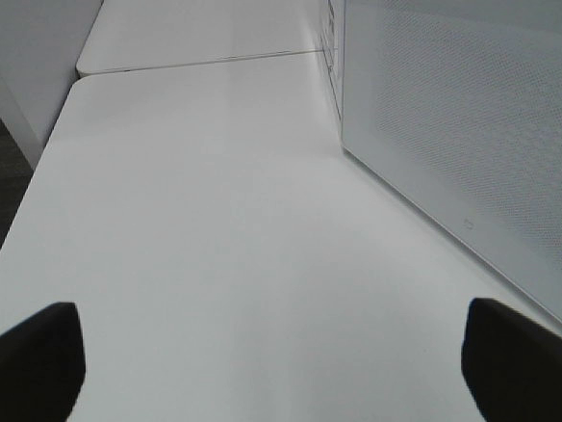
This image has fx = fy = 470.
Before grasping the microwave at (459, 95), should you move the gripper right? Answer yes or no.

Yes

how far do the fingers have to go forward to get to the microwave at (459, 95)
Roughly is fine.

Looks like 26cm.

